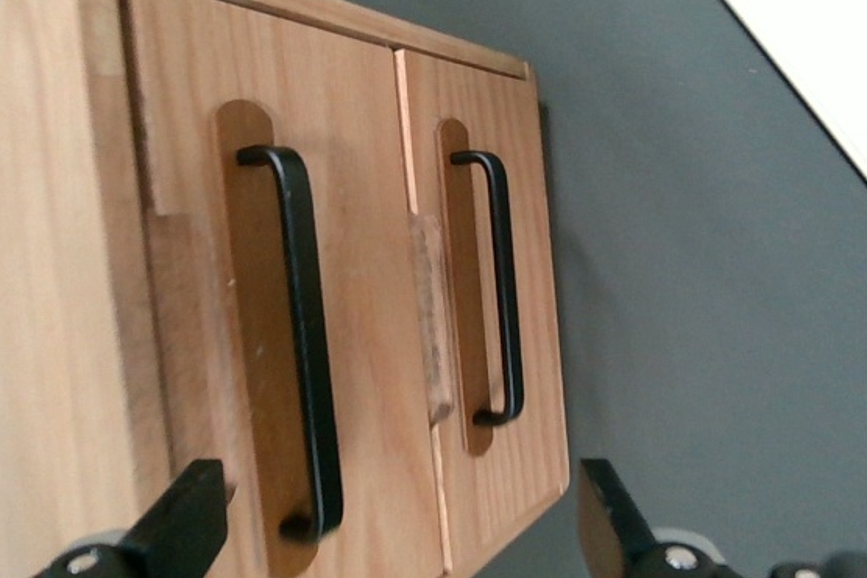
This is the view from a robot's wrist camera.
How far should the hand move laterally to line up with the black handle at <303, 528>? Answer in mm. Number only. Use signs: + is right. Answer: -43
From the fingertips, how far forward (along the gripper axis) is the black handle at <303, 528>? Answer in mm. Number only. Answer: 78
Vertically, in the tool's frame, how far is it from the tool tip's line to the black handle at <303, 528>? Answer in mm. Number only. Count down as positive. Answer: 64
